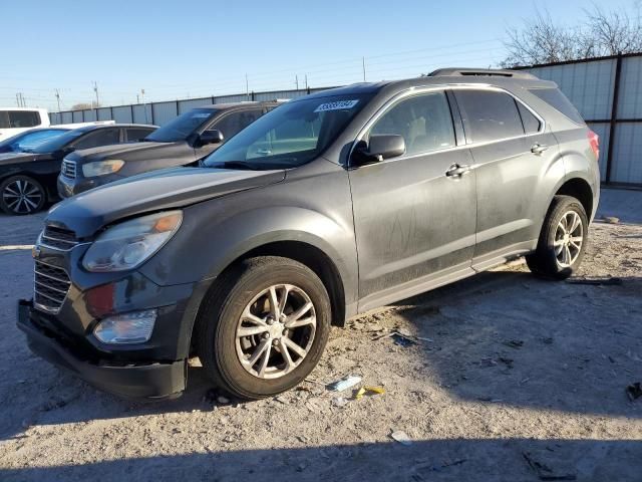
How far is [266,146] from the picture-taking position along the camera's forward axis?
4.03 meters

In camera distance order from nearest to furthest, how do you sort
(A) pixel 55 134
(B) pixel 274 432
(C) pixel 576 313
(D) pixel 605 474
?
1. (D) pixel 605 474
2. (B) pixel 274 432
3. (C) pixel 576 313
4. (A) pixel 55 134

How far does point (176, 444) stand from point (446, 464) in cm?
136

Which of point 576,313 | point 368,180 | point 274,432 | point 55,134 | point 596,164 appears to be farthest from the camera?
point 55,134

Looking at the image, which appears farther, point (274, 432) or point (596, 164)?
point (596, 164)

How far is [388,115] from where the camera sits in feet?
12.3

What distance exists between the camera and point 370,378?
3369 mm

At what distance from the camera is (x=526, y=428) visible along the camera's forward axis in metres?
2.76

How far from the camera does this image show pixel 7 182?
32.7 ft

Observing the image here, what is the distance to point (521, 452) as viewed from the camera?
2.57 meters

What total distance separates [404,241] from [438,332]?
2.71 feet

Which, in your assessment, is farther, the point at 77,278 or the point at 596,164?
the point at 596,164

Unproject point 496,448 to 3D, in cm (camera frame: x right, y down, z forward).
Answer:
(85, 101, 261)

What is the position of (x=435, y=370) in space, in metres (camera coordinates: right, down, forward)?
(0.73, 0.82, 3.42)

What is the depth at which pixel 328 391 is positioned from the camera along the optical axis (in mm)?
3246

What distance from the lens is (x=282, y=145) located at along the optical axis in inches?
155

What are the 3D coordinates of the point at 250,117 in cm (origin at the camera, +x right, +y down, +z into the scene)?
(-107, -187, 815)

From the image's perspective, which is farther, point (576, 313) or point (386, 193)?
point (576, 313)

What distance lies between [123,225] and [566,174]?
150 inches

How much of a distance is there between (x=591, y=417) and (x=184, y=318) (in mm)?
2203

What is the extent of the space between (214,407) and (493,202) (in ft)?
8.41

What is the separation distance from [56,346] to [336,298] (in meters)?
1.63

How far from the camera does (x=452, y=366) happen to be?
137 inches
